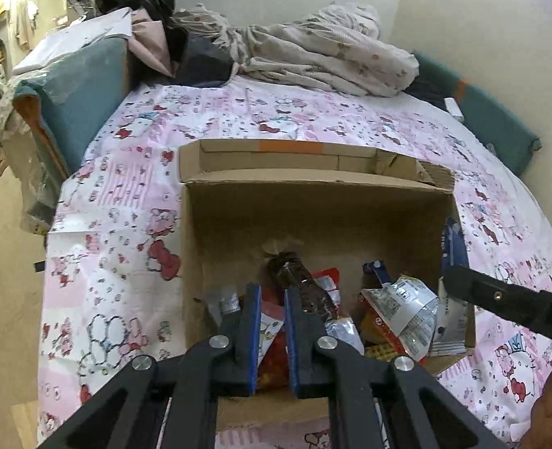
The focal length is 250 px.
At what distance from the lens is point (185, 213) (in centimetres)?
17.3

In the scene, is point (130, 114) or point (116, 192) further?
point (130, 114)

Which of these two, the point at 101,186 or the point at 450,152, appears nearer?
the point at 101,186

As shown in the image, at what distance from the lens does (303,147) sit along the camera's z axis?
372mm

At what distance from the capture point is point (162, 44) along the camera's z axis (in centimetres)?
65.1

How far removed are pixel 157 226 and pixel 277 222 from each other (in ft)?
0.60

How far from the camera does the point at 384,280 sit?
28.1 centimetres

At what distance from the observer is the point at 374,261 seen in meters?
0.30

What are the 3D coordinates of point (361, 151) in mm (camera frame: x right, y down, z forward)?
(142, -121, 390)

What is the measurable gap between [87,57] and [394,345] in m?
0.69

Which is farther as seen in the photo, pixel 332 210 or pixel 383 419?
pixel 332 210

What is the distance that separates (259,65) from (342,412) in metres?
0.97

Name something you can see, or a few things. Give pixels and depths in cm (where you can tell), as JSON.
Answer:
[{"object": "teal cushion", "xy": [78, 94], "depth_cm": 31.9}, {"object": "silver-and-yellow bag", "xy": [404, 315], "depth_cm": 18.8}, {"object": "dark brown clear-wrapped packet", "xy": [302, 282]}, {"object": "open cardboard box", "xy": [310, 212], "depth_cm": 26.1}, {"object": "pink cartoon-print sheet", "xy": [114, 254], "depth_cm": 29.3}]

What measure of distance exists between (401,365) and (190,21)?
43.81 inches

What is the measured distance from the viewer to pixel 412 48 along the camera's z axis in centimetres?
115.1

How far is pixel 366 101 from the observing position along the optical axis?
0.81 metres

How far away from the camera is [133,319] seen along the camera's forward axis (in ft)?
0.80

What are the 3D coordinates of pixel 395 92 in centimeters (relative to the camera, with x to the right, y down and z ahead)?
(52.8, -58.2, 90.6)
